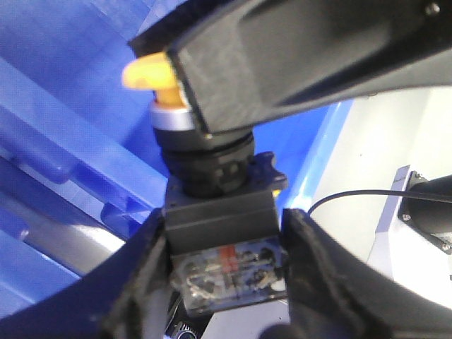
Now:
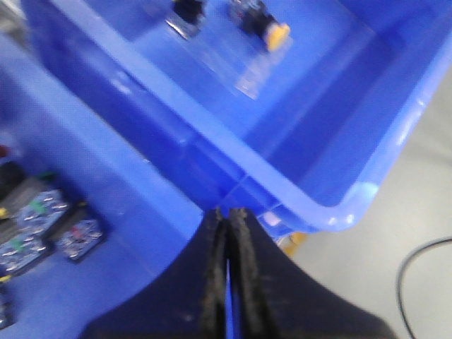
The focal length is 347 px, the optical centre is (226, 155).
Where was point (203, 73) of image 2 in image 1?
[91, 16]
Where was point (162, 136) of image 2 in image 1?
[28, 158]
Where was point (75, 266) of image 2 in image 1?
out of view
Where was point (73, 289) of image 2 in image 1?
out of view
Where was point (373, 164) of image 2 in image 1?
[306, 172]
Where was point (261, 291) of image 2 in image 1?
on the gripper
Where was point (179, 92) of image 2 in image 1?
[45, 104]
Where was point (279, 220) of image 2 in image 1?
hidden
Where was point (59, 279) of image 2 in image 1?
out of view
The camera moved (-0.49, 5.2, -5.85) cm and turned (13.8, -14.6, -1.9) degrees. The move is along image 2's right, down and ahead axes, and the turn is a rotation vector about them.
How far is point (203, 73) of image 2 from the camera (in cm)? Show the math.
In image 1: (91, 16)
Lens distortion: small
With the camera's turn undone = (91, 16) rotated by (-13.8, 14.6, 1.9) degrees = (194, 109)
Shift in y = 109 − 73 = 36 px
Pixels from centre = 109 − 155 = -46 px
Depth = (focal length × move down − pixels from centre × move ahead) / shift = (347 × 5.2 − (-46) × (-5.85)) / 36 = (1804.4 − 269.1) / 36 = 1535.3 / 36 = 42.6 cm
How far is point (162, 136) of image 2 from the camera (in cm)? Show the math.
In image 1: (28, 158)
Lens distortion: small
With the camera's turn undone = (28, 158) rotated by (-13.8, 14.6, 1.9) degrees = (128, 234)
Shift in y = 234 − 136 = 98 px
Pixels from centre = 234 − 155 = 79 px
Depth = (focal length × move down − pixels from centre × move ahead) / shift = (347 × 5.2 − 79 × (-5.85)) / 98 = (1804.4 − (-462.15)) / 98 = 2266.55 / 98 = 23.1 cm
